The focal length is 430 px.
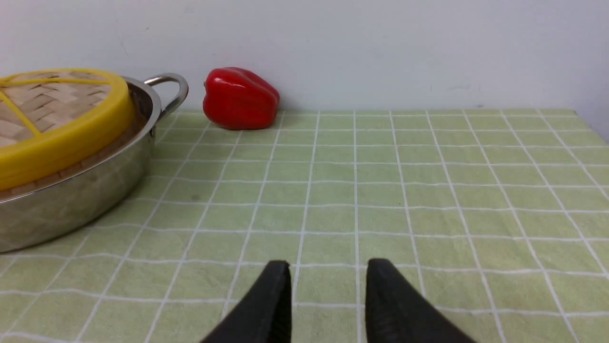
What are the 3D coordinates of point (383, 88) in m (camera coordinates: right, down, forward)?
(0.092, -0.120, 0.572)

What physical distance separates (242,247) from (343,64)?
0.968ft

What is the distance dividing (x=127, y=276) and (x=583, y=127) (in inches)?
20.34

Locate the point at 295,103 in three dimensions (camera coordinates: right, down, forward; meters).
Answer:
(-0.025, -0.105, 0.598)

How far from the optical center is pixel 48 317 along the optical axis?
0.32m

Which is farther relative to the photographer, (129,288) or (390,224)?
(390,224)

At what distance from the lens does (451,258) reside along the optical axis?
1.135 feet

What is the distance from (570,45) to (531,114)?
3.50 inches

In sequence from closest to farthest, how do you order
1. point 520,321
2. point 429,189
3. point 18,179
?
1. point 520,321
2. point 18,179
3. point 429,189

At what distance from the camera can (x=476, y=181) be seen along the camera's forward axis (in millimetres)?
435

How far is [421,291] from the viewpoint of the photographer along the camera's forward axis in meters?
0.32

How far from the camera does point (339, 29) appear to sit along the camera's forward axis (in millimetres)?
530

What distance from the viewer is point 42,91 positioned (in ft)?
1.45

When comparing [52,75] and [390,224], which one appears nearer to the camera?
[390,224]

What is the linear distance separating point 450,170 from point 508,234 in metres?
0.11

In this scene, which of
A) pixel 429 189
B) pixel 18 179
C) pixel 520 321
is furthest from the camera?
pixel 429 189

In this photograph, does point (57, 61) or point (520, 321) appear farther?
point (57, 61)

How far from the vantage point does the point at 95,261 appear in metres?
0.37

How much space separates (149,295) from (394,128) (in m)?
0.34

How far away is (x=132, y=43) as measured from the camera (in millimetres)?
563

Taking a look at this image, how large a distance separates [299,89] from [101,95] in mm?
248

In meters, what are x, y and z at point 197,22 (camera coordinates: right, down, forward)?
(-0.144, -0.195, 0.540)

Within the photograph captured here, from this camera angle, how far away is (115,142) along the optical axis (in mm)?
399
